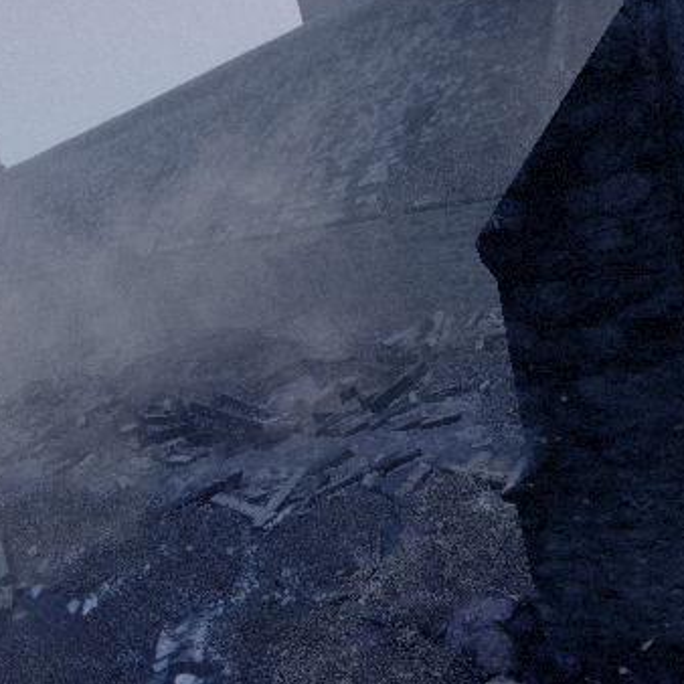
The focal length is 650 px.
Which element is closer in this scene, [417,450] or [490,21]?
[417,450]

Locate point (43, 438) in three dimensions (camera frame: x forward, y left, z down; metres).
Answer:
(15.23, 6.93, 2.17)

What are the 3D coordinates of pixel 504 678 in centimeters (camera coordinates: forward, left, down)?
(533, -129, 264)

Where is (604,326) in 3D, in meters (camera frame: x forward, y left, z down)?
(4.05, -1.64, -0.11)

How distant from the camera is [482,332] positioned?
513 inches

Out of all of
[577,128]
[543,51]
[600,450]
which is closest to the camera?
[577,128]

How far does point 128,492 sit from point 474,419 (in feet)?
20.7

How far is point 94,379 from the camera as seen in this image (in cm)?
1931

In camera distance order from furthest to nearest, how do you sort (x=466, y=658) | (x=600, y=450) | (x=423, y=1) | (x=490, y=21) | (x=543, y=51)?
(x=423, y=1) > (x=490, y=21) > (x=543, y=51) > (x=466, y=658) > (x=600, y=450)

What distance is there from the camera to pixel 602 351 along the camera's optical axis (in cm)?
411

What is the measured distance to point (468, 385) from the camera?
11.5m

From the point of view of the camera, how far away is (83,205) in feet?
99.6

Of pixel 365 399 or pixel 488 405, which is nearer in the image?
pixel 488 405

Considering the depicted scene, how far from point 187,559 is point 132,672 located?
1.74 m

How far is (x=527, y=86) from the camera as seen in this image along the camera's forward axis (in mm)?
13837

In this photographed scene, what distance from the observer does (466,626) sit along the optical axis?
621 cm

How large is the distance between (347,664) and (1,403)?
1612cm

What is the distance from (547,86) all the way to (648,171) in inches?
430

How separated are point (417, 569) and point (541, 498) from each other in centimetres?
260

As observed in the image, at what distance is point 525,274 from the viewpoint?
410 cm

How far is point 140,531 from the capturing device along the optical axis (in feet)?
32.6

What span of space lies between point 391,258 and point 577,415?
1250 cm

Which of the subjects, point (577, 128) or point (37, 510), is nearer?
point (577, 128)
